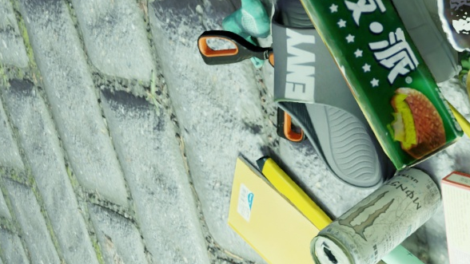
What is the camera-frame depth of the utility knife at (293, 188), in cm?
93.4
